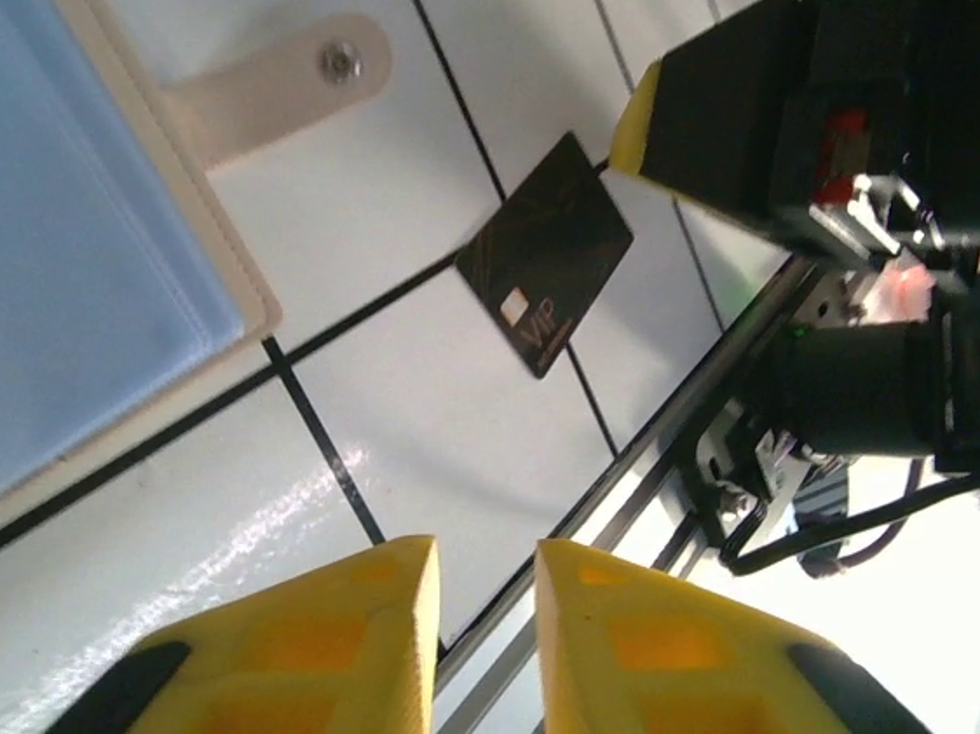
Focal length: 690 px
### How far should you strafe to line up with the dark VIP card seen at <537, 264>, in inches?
Right by 0.8 inches.

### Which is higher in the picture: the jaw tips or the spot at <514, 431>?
The spot at <514, 431>.

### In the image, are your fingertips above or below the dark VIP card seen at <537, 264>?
Below.

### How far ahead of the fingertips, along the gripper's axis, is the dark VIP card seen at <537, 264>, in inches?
About 6.3 inches.

